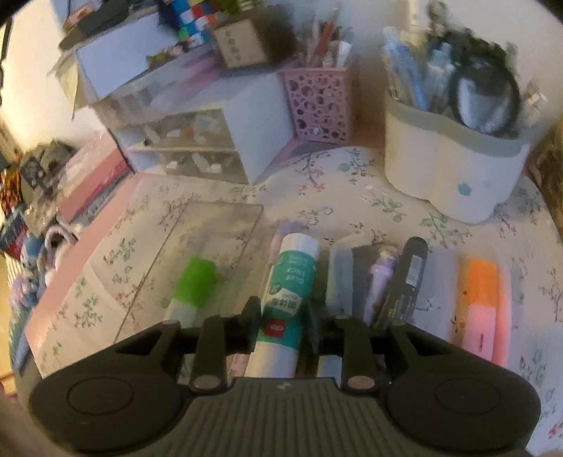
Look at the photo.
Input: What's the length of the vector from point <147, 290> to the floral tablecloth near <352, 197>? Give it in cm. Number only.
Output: 20.7
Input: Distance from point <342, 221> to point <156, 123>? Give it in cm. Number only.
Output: 22.4
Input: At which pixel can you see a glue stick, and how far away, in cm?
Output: <289, 292>, 13.7 centimetres
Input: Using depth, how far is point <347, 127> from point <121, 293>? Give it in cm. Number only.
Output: 29.5
